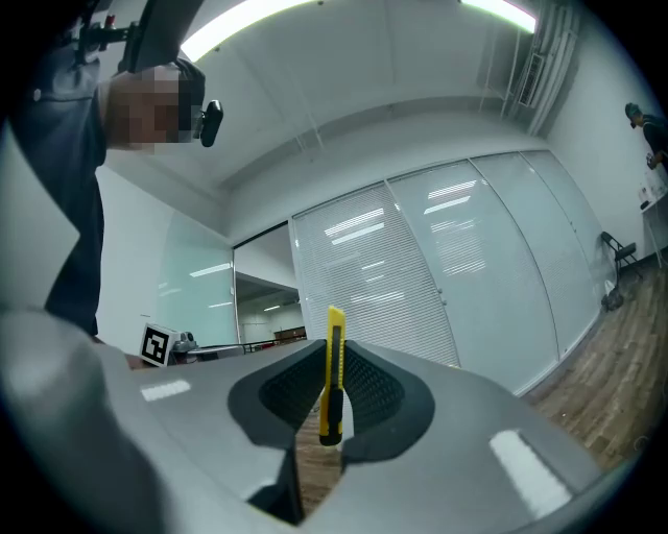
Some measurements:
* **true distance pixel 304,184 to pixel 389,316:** 1.80 m.
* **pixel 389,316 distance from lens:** 1.21 m.
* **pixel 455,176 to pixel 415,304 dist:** 1.45 m.
